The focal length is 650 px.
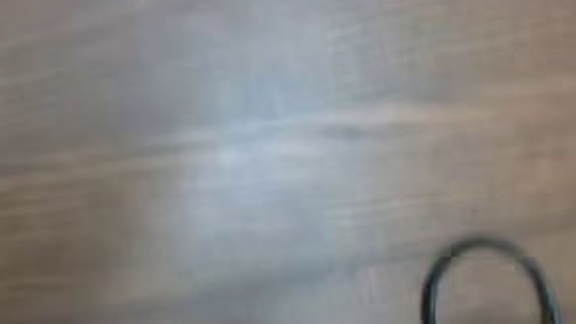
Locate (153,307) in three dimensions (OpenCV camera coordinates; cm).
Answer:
(-6.2, 6.8, 29.9)

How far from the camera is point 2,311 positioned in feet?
0.94

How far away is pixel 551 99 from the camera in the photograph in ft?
1.12

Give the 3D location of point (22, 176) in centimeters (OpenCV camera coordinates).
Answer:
(-11.7, 0.7, 29.3)

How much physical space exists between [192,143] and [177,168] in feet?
0.05

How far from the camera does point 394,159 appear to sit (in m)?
0.32

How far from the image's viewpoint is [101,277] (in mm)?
296

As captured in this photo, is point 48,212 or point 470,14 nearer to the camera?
point 48,212

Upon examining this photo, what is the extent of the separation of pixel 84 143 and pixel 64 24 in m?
0.05

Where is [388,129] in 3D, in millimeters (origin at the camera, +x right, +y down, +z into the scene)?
(51, -16, 324)

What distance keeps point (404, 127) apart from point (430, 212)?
0.148 ft

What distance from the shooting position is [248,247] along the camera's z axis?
1.012 feet

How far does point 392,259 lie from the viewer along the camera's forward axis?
1.052 ft

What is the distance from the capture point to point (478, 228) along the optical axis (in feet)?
1.08

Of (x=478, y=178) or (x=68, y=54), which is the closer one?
(x=68, y=54)

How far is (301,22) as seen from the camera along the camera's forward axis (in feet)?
1.05

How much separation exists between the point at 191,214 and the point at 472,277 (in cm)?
14.8

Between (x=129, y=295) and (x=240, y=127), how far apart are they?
0.09 meters

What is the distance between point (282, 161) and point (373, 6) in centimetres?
8.9

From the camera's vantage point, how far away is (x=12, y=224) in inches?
11.44

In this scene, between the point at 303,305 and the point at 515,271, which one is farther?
the point at 515,271
